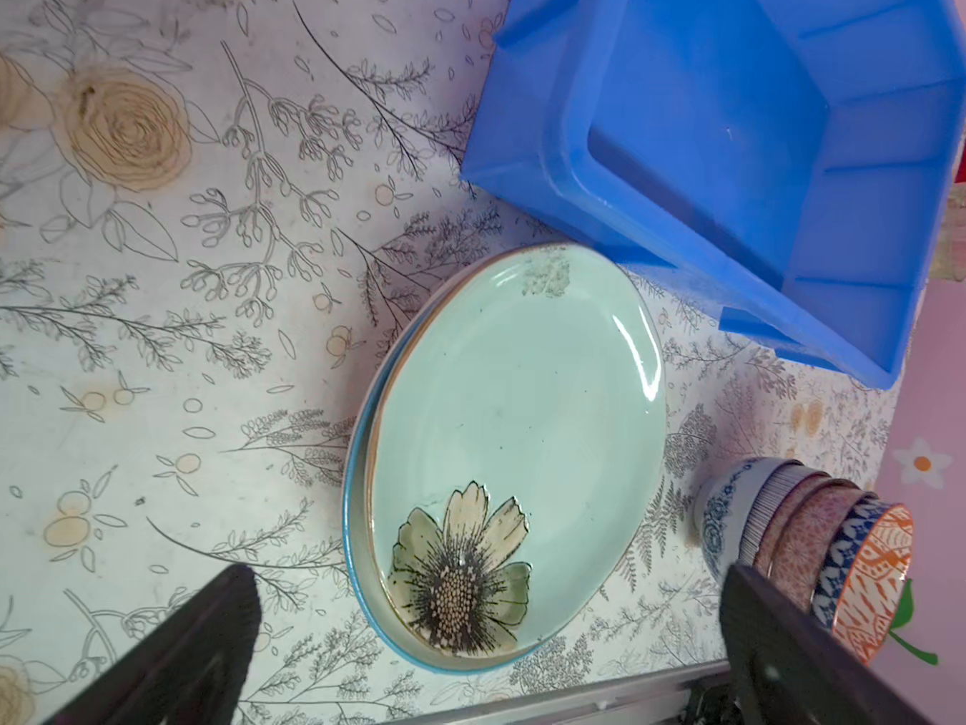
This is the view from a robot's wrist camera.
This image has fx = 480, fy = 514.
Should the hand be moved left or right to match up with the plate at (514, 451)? Right
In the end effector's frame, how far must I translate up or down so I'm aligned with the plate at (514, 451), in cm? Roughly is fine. 9 cm down
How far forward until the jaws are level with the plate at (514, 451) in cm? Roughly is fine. 14 cm
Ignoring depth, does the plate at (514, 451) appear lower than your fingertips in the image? No
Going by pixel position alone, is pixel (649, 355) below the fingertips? No
